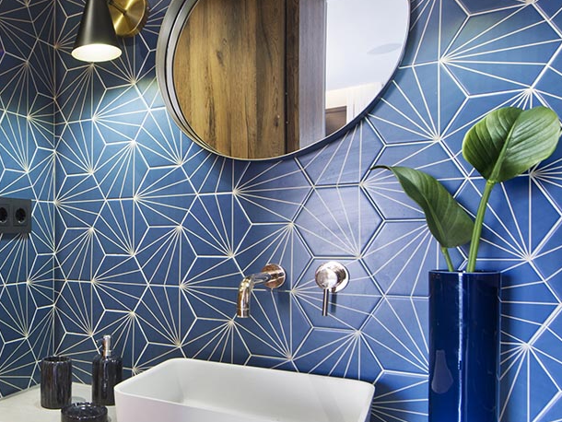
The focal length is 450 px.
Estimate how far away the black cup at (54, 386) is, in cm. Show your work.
Endpoints: (56, 355), (56, 410)
Actual size ≈ 14.2 cm
Size in the image = 410 - 355 = 55 px
Depth = focal length × actual size / size in the image = 450 × 14.2 / 55 = 116.2 cm
